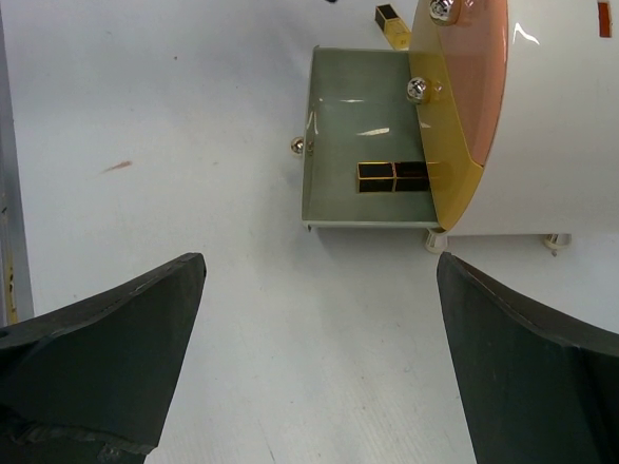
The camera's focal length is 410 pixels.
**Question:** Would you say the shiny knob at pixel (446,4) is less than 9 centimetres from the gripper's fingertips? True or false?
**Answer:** false

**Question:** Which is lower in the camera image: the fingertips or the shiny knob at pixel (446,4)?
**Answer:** the fingertips

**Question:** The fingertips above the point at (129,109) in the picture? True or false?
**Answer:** false

